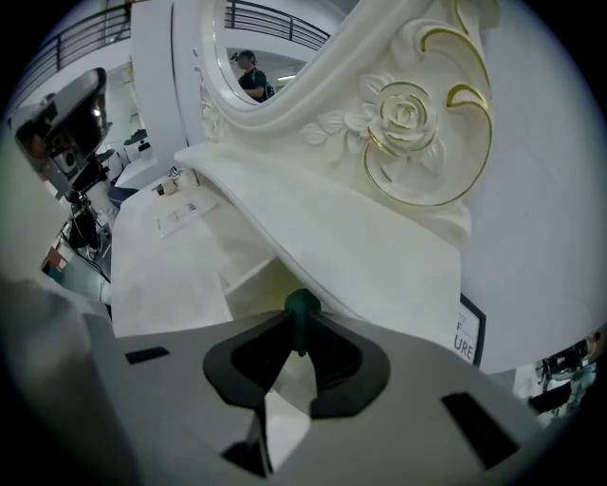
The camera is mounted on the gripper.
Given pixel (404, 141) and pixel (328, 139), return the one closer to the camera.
pixel (404, 141)
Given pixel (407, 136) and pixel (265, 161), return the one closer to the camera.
pixel (407, 136)
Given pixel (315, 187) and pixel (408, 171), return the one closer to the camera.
pixel (408, 171)
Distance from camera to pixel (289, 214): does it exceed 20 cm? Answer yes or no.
No
